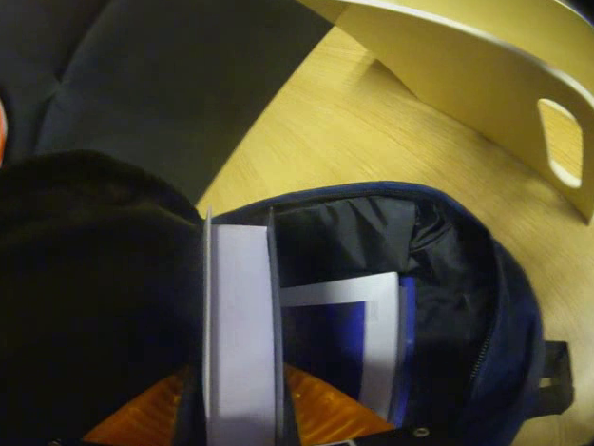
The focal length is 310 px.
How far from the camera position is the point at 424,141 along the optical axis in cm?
26.7

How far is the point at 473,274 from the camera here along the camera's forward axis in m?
0.177

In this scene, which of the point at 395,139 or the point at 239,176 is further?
the point at 239,176

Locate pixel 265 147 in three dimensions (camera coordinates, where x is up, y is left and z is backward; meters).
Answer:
(0.130, 0.044, -0.452)

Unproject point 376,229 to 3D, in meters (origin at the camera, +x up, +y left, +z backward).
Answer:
(-0.005, -0.060, -0.225)

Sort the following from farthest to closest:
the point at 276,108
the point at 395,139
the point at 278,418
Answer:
the point at 276,108 → the point at 395,139 → the point at 278,418

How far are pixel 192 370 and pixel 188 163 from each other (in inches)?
17.14

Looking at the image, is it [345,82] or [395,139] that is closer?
[395,139]

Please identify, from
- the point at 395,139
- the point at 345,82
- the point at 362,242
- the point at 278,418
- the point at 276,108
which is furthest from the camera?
the point at 276,108

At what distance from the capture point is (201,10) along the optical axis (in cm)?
30.2

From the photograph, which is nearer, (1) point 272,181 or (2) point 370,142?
(2) point 370,142

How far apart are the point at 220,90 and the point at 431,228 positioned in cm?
38.0

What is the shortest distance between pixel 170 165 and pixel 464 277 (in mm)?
451

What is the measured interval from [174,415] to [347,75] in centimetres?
43.5

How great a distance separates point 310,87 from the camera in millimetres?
420

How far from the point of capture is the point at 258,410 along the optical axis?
0.102 metres

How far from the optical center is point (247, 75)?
42.6 cm

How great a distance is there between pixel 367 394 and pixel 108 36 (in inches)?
19.53

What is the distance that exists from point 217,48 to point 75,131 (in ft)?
0.806

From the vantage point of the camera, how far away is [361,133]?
12.91 inches

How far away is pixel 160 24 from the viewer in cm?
29.0

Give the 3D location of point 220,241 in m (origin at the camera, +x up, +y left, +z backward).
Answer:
(-0.010, 0.038, -0.147)

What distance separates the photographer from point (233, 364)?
0.112 m
